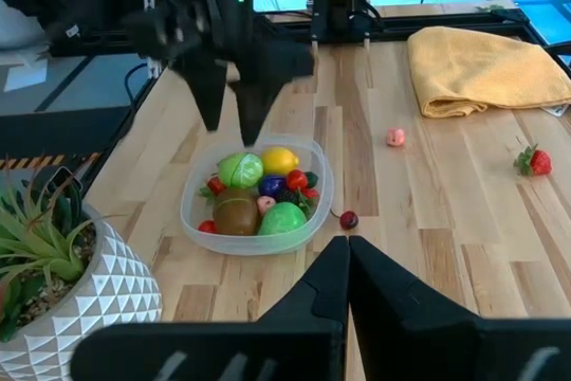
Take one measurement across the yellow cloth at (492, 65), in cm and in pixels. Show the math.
Actual size ≈ 22.8 cm
Edges: (412, 75), (553, 59)
Size in pixels = √((553 - 412)² + (75 - 59)²) = 142 px
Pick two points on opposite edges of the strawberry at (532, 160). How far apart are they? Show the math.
Actual size ≈ 3.6 cm
Edges: (532, 146), (532, 175)
Size in pixels = 175 - 146 = 29 px
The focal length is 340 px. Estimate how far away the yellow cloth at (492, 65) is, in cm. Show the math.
Depth = focal length · actual size / size in pixels = 340 · 22.8 / 142 = 54.6 cm
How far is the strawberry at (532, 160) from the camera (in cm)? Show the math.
Depth = focal length · actual size / size in pixels = 340 · 3.6 / 29 = 42.2 cm
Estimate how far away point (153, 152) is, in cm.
51.4
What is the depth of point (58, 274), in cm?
23.8
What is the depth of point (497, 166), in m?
0.456
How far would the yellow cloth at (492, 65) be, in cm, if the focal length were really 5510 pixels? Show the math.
Depth = focal length · actual size / size in pixels = 5510 · 22.8 / 142 = 884.7 cm
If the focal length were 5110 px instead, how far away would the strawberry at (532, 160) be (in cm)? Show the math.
Depth = focal length · actual size / size in pixels = 5110 · 3.6 / 29 = 634.3 cm
